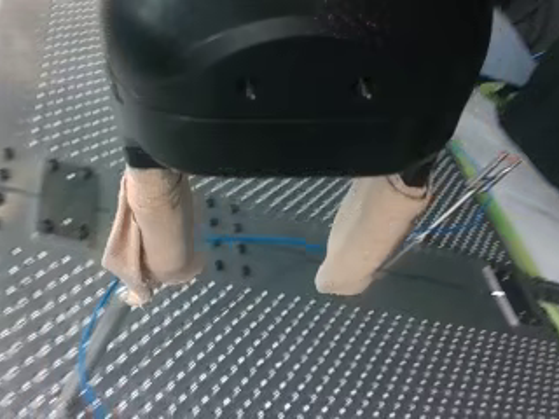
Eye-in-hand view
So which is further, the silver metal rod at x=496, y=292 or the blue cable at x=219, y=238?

silver metal rod

